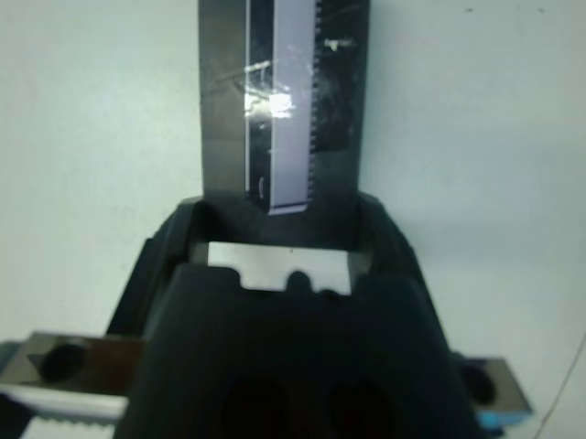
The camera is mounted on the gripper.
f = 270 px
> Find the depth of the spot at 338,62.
About 89 mm
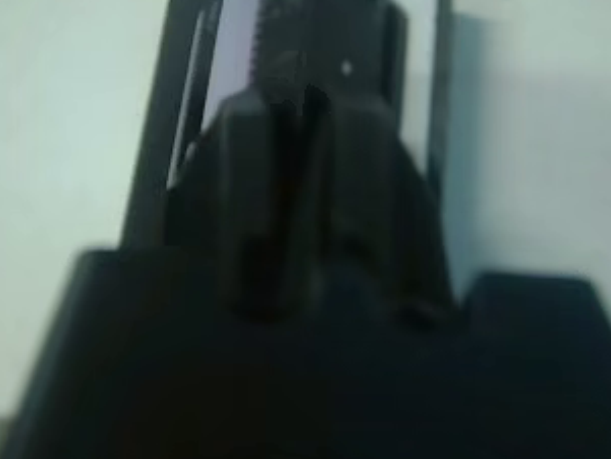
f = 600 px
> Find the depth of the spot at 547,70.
About 133 mm
